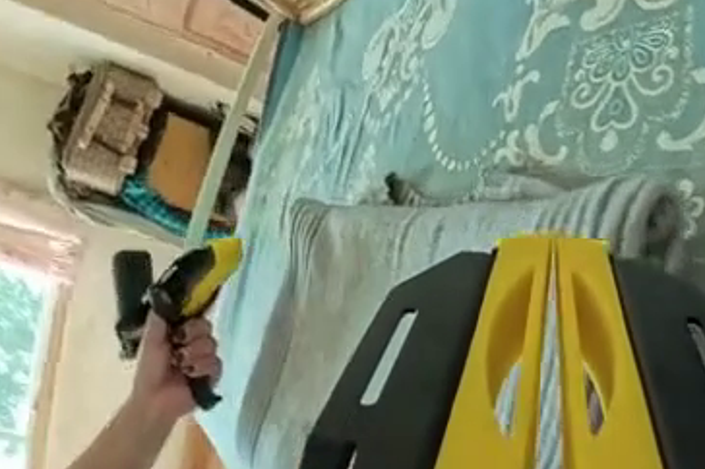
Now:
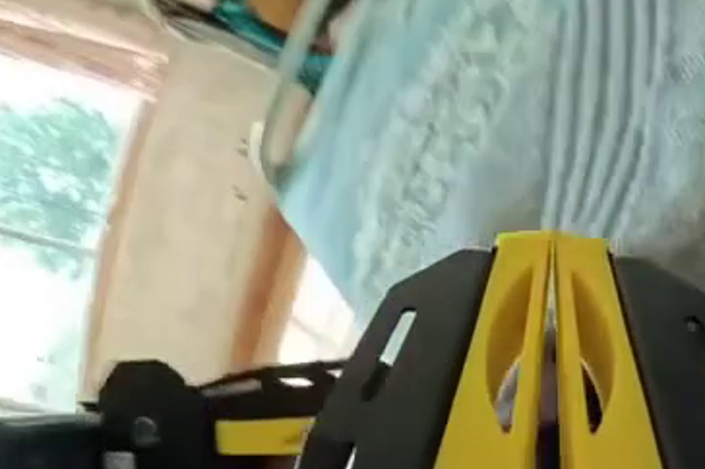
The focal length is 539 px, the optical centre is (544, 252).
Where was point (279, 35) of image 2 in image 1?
[183, 215]
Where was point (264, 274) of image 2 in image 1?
[196, 449]
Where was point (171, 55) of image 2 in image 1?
[82, 238]
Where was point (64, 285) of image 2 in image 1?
out of view
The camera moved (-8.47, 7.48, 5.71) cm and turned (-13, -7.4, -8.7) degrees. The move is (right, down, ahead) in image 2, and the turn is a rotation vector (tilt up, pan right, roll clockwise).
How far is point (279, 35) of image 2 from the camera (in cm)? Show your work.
In image 1: (183, 215)
Lens distortion: too large to triangulate
Depth ≈ 210.4 cm
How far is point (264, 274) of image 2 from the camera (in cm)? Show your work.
In image 1: (196, 449)
Lens distortion: too large to triangulate
Depth ≈ 303.7 cm
